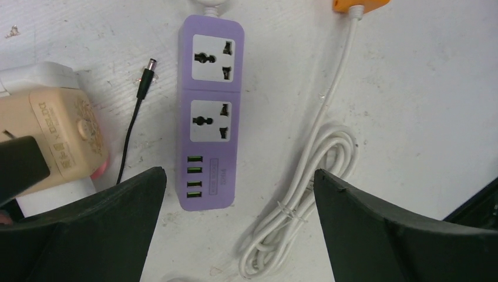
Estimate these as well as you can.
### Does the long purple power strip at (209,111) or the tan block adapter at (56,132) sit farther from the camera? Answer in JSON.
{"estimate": "long purple power strip"}

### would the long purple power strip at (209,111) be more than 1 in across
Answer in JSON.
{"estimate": true}

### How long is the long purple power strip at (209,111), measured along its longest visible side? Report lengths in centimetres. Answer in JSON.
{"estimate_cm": 15.7}

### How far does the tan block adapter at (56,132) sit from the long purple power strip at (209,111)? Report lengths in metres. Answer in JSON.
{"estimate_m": 0.103}

